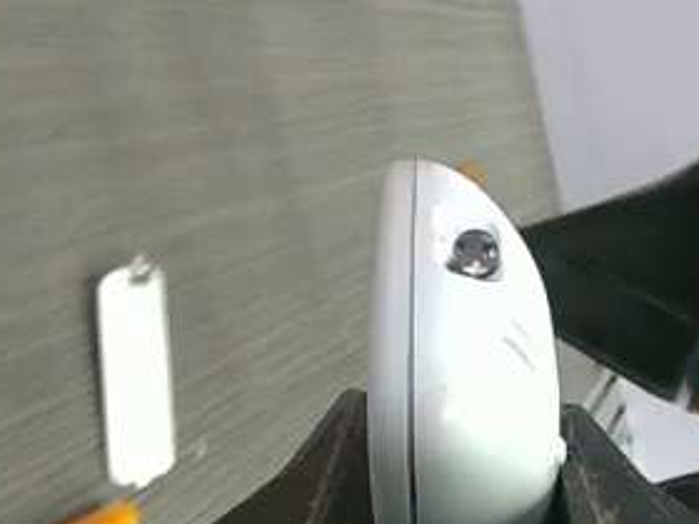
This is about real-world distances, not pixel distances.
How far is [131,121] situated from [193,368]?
79 mm

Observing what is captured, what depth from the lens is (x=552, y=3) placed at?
2.521 ft

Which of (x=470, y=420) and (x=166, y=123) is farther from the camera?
(x=166, y=123)

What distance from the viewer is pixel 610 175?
0.775 metres

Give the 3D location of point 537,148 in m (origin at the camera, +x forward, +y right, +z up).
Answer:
(0.731, 0.143, 0.086)

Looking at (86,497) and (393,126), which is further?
(393,126)

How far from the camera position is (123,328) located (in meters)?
0.287

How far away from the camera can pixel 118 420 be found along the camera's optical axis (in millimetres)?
283

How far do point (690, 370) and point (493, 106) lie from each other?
1.343 feet

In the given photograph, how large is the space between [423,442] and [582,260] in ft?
0.643

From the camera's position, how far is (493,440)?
9.9 cm

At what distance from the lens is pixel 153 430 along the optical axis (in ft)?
0.966

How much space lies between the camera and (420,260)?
10.5 cm

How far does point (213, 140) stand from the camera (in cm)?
35.5

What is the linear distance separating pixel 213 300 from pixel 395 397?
243mm

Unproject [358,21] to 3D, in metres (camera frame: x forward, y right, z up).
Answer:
(0.481, 0.005, 0.116)

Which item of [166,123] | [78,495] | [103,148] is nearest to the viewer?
[78,495]

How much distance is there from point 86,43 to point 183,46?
0.161ft

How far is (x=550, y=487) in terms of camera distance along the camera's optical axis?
10.5cm

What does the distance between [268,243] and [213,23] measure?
0.268 ft

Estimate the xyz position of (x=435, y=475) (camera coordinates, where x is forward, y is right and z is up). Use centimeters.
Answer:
(9.8, 0.9, -2.2)

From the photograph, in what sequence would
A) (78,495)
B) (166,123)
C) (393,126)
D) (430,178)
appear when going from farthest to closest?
1. (393,126)
2. (166,123)
3. (78,495)
4. (430,178)

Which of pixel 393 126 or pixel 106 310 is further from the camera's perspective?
pixel 393 126
